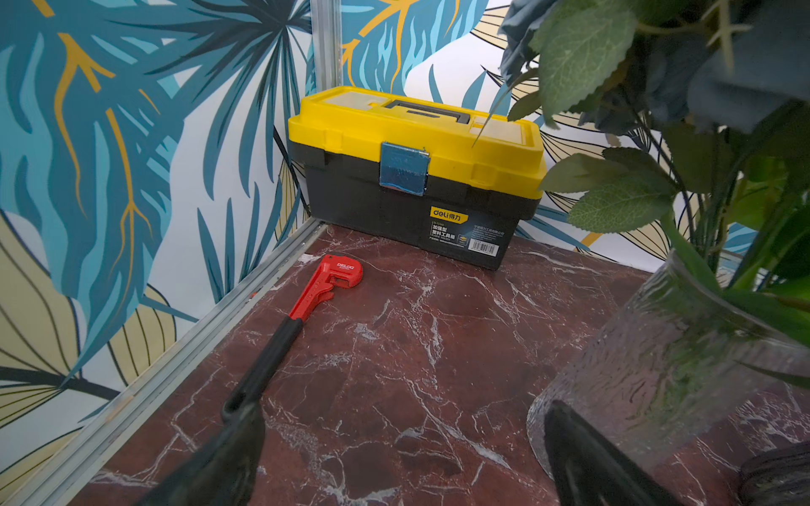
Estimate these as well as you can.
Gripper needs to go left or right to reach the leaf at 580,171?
Right
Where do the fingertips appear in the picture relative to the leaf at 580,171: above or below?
Below
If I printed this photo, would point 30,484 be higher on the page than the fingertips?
No
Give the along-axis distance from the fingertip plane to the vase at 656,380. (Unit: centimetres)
6 centimetres
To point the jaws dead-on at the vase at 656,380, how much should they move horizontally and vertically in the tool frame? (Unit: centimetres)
15 centimetres to the right, then 5 centimetres down
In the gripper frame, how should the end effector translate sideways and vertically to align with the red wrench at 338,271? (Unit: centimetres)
9 centimetres to the left, then 10 centimetres down
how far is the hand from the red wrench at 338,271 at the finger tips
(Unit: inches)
12 inches
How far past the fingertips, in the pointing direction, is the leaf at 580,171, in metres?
0.11 metres
